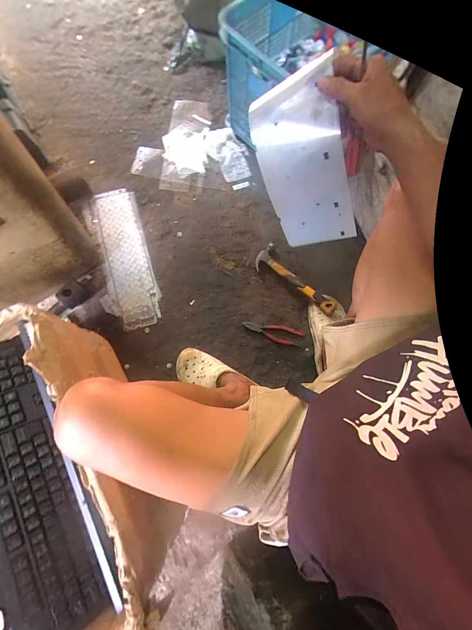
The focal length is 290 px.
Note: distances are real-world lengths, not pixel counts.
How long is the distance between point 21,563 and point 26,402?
22.2 cm

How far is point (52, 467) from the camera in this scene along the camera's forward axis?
46.2cm

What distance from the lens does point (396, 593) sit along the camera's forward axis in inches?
6.99

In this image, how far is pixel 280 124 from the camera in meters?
0.400

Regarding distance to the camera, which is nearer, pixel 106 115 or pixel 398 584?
pixel 398 584

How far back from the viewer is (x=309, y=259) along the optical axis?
842mm

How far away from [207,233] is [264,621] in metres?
0.939

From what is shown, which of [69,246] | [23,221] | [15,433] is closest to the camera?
[15,433]

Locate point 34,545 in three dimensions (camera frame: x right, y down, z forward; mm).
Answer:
(-288, 329, 412)

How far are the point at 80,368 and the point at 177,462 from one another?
0.246m

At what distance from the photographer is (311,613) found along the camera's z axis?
0.630m

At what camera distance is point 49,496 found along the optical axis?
1.458 ft

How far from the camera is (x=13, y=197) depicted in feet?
1.640

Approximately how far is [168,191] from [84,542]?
0.875 meters

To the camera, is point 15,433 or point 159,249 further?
point 159,249

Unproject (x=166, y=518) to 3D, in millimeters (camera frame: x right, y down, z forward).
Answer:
(-119, 352, 500)

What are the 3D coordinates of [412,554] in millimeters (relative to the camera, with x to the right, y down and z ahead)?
(110, 150, 180)

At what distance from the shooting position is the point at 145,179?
0.925m

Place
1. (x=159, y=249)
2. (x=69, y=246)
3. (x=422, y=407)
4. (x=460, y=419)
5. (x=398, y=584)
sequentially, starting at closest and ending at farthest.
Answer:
1. (x=398, y=584)
2. (x=460, y=419)
3. (x=422, y=407)
4. (x=69, y=246)
5. (x=159, y=249)

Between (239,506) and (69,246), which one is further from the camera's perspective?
(69,246)

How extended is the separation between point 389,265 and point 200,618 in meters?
0.678

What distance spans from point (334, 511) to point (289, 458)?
0.548ft

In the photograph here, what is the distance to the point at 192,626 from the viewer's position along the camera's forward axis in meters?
0.503
